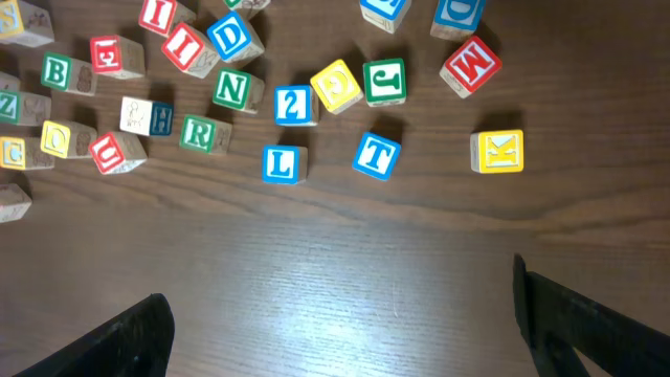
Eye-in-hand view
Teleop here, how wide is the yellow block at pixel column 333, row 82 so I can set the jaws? roughly 1.2 in
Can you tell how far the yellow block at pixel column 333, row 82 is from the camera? roughly 10.4 in
